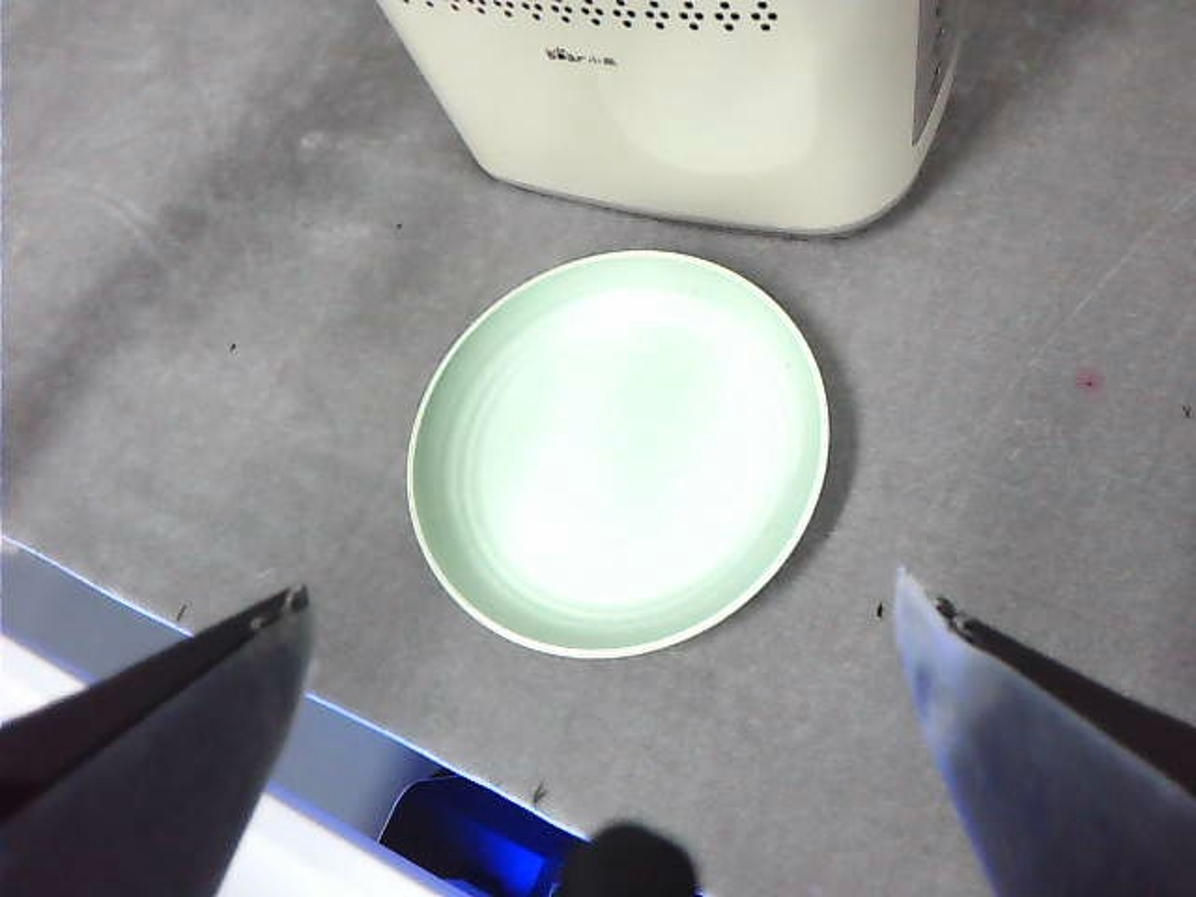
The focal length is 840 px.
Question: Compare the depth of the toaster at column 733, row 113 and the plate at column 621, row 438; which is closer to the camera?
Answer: The toaster

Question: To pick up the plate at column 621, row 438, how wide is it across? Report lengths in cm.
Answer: 19.7 cm

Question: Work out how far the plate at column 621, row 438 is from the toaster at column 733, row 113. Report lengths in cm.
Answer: 15.3 cm

